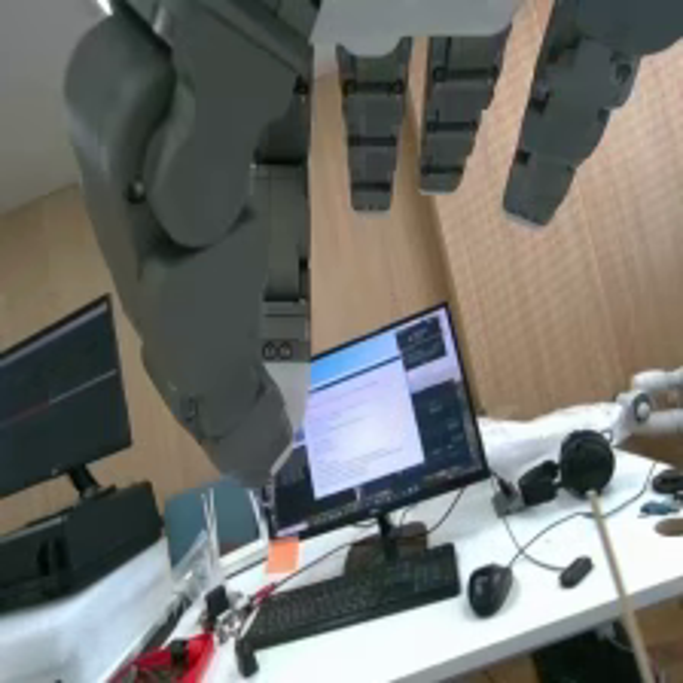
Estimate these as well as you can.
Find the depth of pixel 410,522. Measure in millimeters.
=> 1069 millimeters
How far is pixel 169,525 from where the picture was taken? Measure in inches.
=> 95.7 inches
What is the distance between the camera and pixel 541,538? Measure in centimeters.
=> 80.6 centimeters
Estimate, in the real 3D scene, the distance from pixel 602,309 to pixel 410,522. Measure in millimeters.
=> 1959 millimeters
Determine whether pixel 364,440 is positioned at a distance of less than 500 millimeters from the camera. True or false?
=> False
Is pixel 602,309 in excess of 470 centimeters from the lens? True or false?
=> False
